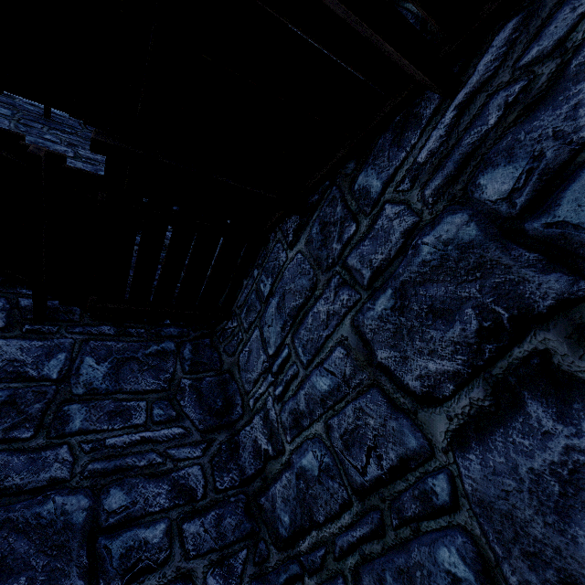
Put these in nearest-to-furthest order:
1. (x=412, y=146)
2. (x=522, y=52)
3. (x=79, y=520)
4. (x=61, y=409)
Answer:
1. (x=522, y=52)
2. (x=412, y=146)
3. (x=79, y=520)
4. (x=61, y=409)

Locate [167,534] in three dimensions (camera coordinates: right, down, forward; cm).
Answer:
(-114, 220, 267)

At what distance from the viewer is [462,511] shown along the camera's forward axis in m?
1.45

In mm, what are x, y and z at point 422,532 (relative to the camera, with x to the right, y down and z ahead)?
(716, 1319, 1608)

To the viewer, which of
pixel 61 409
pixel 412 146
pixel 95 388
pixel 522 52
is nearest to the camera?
pixel 522 52

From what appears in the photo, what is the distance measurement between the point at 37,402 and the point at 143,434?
1.08 metres

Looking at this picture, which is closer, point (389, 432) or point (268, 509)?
point (389, 432)

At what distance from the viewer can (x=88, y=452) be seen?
2848 millimetres

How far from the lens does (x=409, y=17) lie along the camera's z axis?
2092mm

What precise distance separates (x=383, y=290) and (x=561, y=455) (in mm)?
1169

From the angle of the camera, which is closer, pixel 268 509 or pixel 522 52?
pixel 522 52

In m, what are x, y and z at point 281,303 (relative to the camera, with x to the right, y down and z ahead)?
(-0.12, 0.11, 3.14)

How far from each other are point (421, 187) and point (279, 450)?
2604 millimetres

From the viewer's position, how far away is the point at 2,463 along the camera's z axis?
8.28 ft

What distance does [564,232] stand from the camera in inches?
49.2

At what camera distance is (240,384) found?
147 inches

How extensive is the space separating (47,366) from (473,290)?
413cm

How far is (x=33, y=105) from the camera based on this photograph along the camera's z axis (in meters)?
7.69

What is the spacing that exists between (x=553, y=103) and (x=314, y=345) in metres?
2.07

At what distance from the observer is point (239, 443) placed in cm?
339

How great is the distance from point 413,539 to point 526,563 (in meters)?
0.57

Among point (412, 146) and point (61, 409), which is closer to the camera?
point (412, 146)

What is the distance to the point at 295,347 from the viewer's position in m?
2.82
